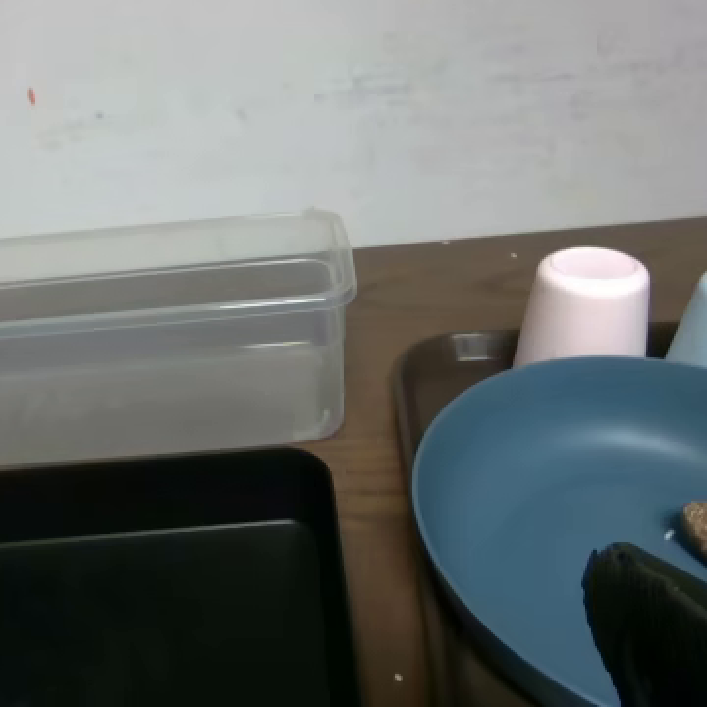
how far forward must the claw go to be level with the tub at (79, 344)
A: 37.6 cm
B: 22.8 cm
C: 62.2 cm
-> B: 22.8 cm
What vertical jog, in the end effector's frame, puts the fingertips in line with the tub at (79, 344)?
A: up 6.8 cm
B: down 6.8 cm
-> B: down 6.8 cm
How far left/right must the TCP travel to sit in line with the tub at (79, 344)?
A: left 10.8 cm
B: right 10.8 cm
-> A: left 10.8 cm
